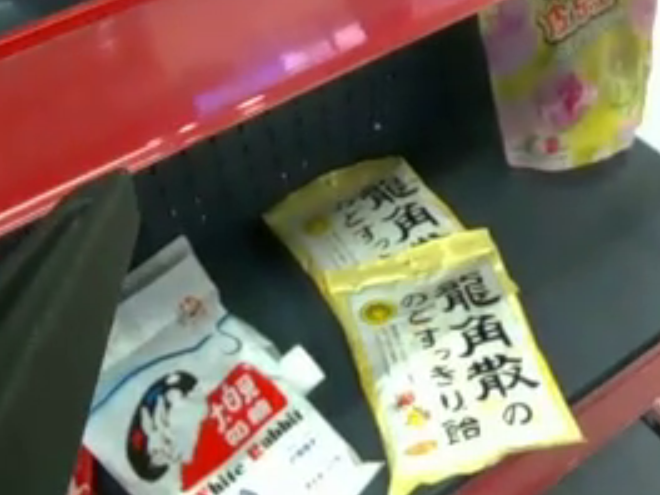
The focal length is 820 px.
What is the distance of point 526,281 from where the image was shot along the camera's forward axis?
25.65 inches

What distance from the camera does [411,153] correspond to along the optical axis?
751 millimetres

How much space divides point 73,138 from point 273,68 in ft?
0.173

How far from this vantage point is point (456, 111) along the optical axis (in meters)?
0.757

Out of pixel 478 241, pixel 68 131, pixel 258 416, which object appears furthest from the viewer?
pixel 478 241

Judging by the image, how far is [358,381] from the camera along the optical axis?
600 millimetres

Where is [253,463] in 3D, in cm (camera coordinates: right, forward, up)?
(-4.8, 54.0, -14.0)

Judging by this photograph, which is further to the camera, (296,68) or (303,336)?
(303,336)

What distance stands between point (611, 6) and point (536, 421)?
35.3 cm

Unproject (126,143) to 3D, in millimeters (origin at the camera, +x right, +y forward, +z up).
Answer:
(-49, 206, 25)

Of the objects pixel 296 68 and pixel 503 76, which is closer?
pixel 296 68

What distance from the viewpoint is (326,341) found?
0.631 metres

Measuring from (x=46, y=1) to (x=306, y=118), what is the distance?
0.491 metres

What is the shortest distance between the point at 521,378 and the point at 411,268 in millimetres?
129

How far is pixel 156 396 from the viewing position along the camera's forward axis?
22.22 inches

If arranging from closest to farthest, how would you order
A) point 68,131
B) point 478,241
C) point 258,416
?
point 68,131, point 258,416, point 478,241

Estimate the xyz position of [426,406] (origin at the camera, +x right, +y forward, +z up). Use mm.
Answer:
(66, 559, -108)

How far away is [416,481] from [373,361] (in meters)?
0.095

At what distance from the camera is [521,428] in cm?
54.5

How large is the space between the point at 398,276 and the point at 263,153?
0.152 meters

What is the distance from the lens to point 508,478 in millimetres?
555

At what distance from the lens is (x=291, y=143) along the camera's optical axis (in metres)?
0.688

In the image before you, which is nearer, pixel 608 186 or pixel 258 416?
pixel 258 416
